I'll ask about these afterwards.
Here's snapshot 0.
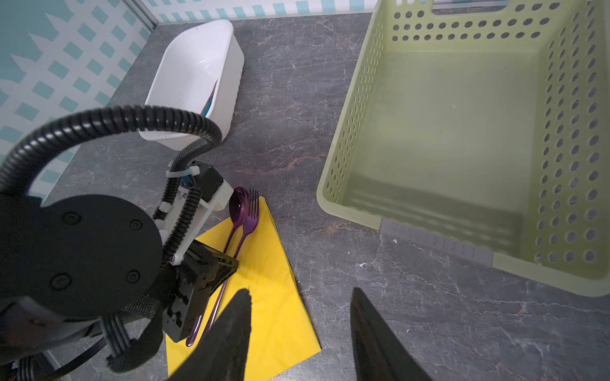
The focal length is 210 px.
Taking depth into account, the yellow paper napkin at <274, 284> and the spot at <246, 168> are 17.7 centimetres apart.
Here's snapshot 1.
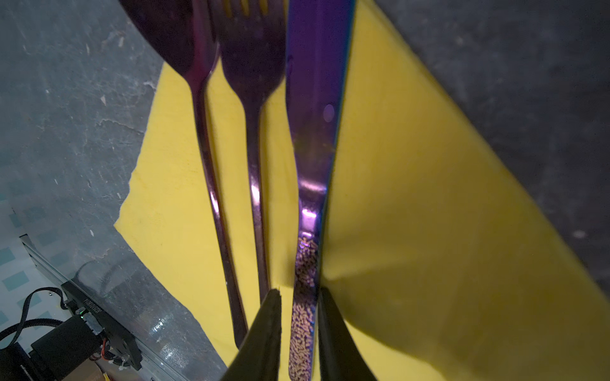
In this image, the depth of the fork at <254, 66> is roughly 7.0 centimetres.
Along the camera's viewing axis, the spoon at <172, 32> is 7.3 centimetres out.
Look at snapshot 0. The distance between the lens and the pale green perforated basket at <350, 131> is 25.9 centimetres.
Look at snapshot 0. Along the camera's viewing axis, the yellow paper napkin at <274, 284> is 27.7 centimetres out.
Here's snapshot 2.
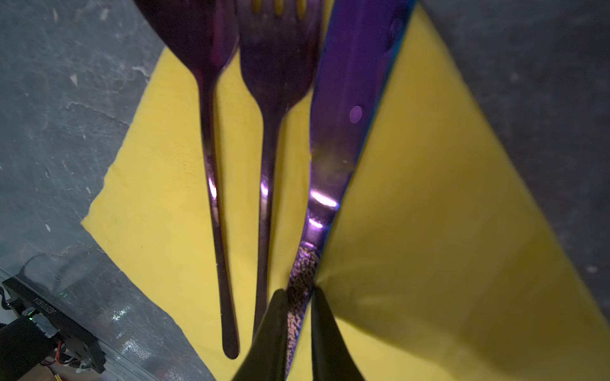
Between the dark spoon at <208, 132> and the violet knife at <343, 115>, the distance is 5.0 centimetres.
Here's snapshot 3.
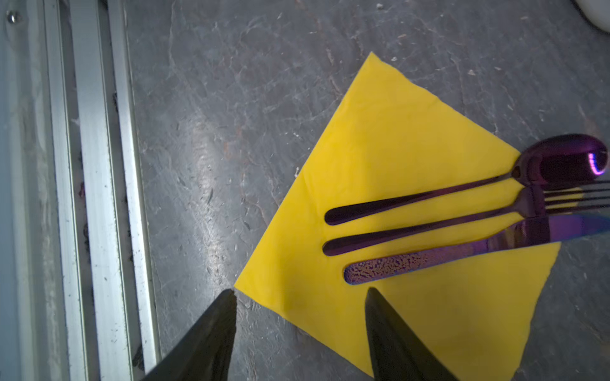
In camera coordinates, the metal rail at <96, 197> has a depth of 15.8 centimetres.
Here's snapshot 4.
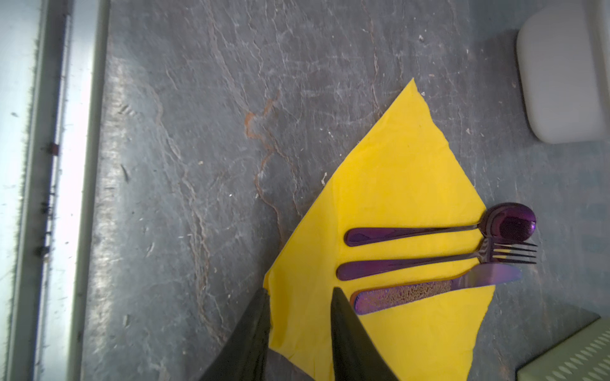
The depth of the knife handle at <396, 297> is 15.6 centimetres.
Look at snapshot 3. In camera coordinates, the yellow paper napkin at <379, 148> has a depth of 16.9 centimetres.
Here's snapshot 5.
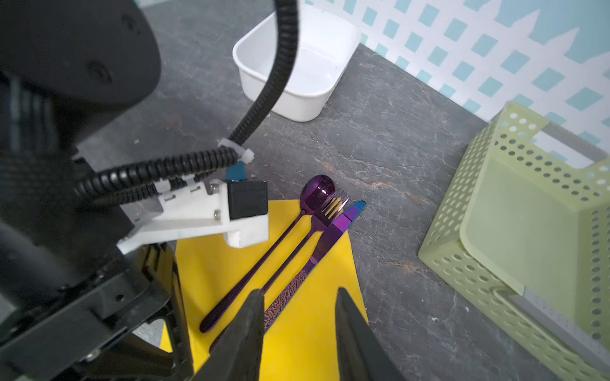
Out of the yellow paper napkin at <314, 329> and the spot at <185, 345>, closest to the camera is the spot at <185, 345>.
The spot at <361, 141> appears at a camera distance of 36.1 centimetres.
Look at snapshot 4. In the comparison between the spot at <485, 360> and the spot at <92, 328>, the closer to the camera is the spot at <92, 328>.
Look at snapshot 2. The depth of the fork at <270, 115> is 7.0 centimetres.
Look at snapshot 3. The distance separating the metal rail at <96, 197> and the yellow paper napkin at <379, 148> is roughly 21.8 centimetres.
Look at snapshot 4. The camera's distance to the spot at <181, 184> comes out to 10.7 centimetres.
